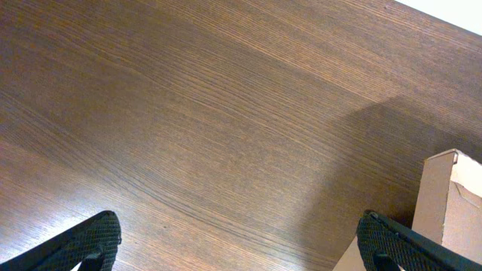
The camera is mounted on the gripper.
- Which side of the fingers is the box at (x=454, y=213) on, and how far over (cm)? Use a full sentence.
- For the fingers to line up with the box at (x=454, y=213), the hand should shift 25.6 centimeters to the right.
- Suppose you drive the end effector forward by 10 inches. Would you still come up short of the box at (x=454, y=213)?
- No.
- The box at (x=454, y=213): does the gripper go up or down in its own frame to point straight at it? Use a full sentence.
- To aim directly at the box at (x=454, y=213), the end effector must shift, in its own frame, down.
